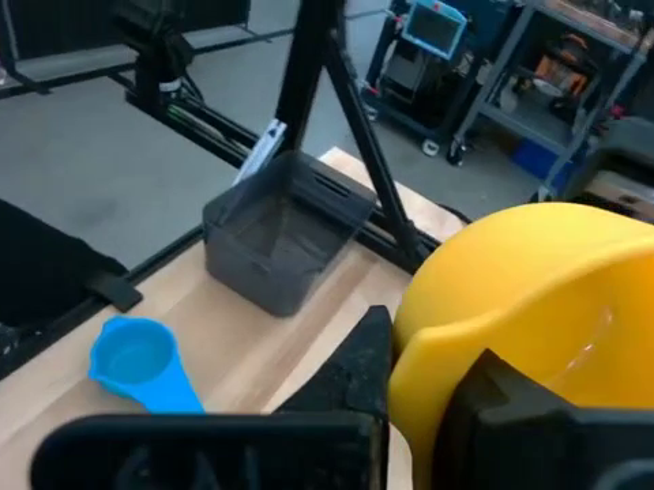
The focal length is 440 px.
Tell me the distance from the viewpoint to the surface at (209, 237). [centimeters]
47.7 cm
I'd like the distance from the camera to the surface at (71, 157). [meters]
1.988 m
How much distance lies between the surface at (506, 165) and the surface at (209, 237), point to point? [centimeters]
295.0 cm
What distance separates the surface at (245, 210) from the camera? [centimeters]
55.8 cm
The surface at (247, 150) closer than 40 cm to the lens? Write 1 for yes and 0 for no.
0
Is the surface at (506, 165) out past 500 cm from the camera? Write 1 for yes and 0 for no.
0
